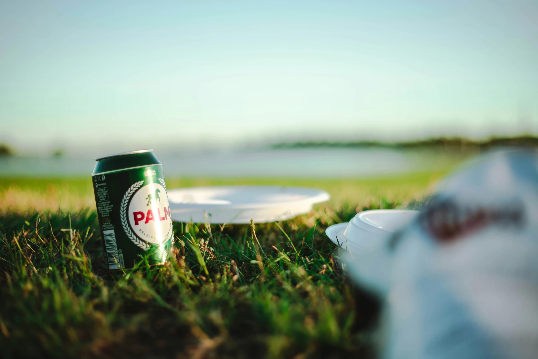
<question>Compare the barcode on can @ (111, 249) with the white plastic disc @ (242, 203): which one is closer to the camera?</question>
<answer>Looks like the barcode on can.</answer>
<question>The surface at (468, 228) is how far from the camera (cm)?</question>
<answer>24.1 cm.</answer>
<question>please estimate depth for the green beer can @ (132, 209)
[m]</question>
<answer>About 0.342 m from the camera.</answer>
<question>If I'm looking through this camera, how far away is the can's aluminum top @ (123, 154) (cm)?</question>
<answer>About 34.9 cm.</answer>
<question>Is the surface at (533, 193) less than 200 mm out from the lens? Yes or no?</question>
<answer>No.</answer>
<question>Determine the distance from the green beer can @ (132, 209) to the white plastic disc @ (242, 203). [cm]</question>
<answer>Best guess: 16.3 cm.</answer>
